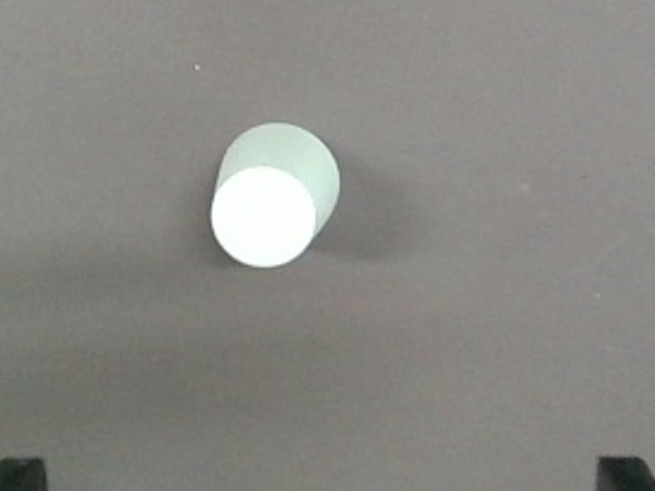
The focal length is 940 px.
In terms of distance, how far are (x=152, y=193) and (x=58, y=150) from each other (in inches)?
2.55

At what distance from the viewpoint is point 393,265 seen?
0.600 metres

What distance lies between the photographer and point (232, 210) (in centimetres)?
50.3

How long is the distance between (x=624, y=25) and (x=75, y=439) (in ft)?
1.473

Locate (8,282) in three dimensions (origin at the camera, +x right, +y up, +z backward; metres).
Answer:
(-0.208, -0.023, -0.619)

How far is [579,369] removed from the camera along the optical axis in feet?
2.014

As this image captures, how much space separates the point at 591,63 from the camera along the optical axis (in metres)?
0.555

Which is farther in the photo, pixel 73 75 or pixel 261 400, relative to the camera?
pixel 261 400

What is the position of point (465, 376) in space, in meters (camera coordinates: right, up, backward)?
(0.091, -0.085, -0.620)

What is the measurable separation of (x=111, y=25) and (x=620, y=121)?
31.8cm

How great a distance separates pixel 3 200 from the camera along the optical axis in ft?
1.978

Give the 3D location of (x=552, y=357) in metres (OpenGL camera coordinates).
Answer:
(0.147, -0.072, -0.612)

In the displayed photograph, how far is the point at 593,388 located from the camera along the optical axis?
2.025ft

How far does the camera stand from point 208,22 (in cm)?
56.2

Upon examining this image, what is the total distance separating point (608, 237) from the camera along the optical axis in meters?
0.586

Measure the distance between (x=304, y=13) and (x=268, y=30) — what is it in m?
0.024

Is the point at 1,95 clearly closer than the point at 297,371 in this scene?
Yes

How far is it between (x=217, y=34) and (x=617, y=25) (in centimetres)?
24.3

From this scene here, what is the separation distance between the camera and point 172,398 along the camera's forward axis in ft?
2.089

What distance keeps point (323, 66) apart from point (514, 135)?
0.125 metres
